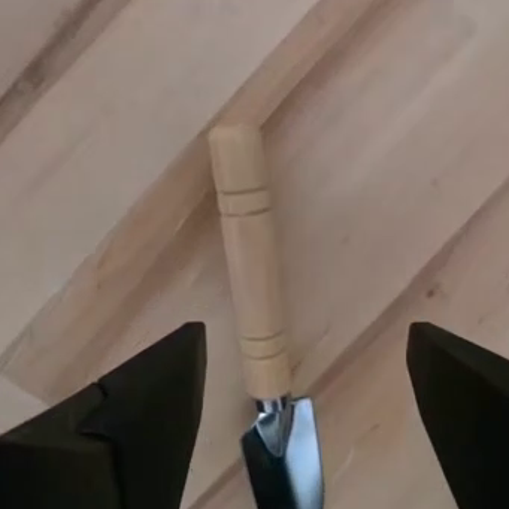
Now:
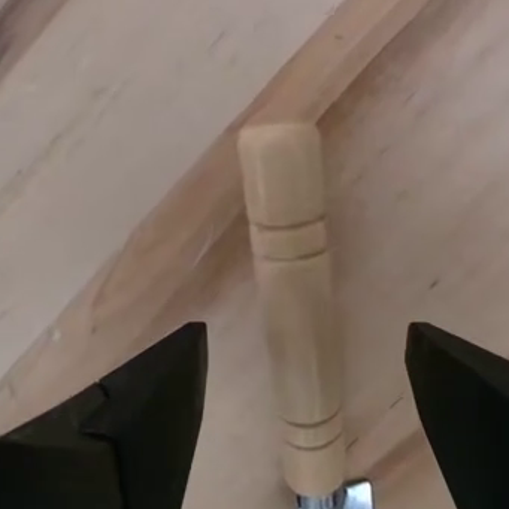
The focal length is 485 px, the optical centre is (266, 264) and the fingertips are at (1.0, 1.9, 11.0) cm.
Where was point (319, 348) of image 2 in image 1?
[266, 279]
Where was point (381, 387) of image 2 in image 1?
[316, 315]
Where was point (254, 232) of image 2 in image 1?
[220, 197]
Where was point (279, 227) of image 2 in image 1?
[238, 192]
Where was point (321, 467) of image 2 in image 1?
[270, 374]
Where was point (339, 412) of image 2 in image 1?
[284, 332]
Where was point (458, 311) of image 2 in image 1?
[363, 259]
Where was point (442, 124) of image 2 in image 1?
[344, 128]
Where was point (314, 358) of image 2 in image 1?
[263, 287]
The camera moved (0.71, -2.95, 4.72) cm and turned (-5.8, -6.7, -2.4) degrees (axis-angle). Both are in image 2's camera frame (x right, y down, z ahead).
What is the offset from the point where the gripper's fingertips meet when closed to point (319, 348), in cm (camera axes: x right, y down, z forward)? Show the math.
Match in image 1: (266, 279)
Lens distortion: small
Corrected for the turn = (266, 279) rotated by (5.8, 6.7, 2.4) degrees = (323, 231)
Disparity in y = 231 - 348 = -117 px
Pixels from centre = 231 - 264 = -33 px
Depth = (focal length × move down - pixels from centre × move ahead) / disparity = (485 × (-2.95) - (-33) × 4.72) / (-117) = (-1430.75 - (-155.76)) / (-117) = -1274.99 / (-117) = 10.9 cm
Right of the camera = (x - centre x) × depth / focal length = (319 - 266) × 10.9 / 485 = 1.2 cm
Down from the camera = (y - centre y) × depth / focal length = (348 - 264) × 10.9 / 485 = 1.9 cm
From the fingertips = (right, down, depth) - fingertips = (1.2, 1.9, 10.9) - (1.0, 1.9, 11.0) = (0.2, 0.0, -0.1) cm
Would the fingertips close on that exact spot? yes
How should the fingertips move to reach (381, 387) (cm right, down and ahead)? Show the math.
Match in image 1: (316, 315)
Lens distortion: small
Corrected for the turn = (316, 315) rotated by (5.8, 6.7, 2.4) degrees = (373, 269)
Disparity in y = 269 - 387 = -118 px
Pixels from centre = 269 - 264 = 5 px
Depth = (focal length × move down - pixels from centre × move ahead) / disparity = (485 × (-2.95) - 5 × 4.72) / (-118) = (-1430.75 - 23.6) / (-118) = -1454.35 / (-118) = 12.3 cm
Right of the camera = (x - centre x) × depth / focal length = (381 - 266) × 12.3 / 485 = 2.9 cm
Down from the camera = (y - centre y) × depth / focal length = (387 - 264) × 12.3 / 485 = 3.1 cm
From the fingertips = (right, down, depth) - fingertips = (2.9, 3.1, 12.3) - (1.0, 1.9, 11.0) = (1.9, 1.2, 1.3) cm
Would the fingertips close on that exact spot? maybe
